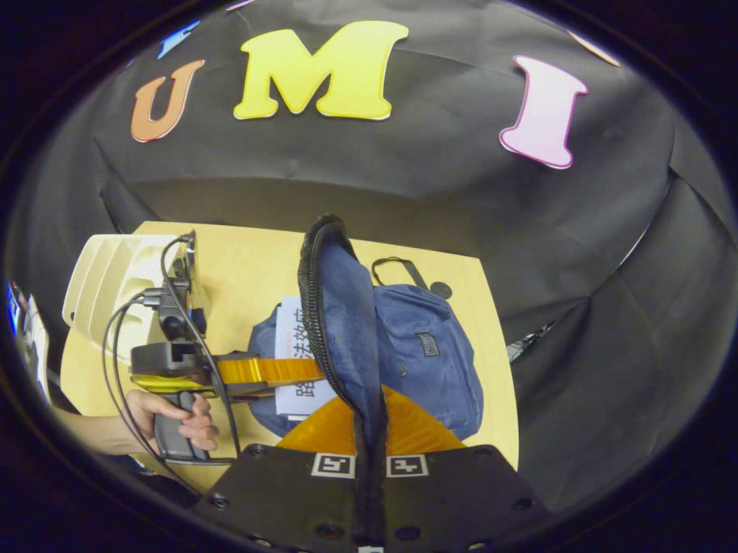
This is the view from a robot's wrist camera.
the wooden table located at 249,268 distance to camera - 46.2 centimeters
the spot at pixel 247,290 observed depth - 42.5 centimeters
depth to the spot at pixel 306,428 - 8.8 centimeters
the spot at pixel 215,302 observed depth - 39.6 centimeters
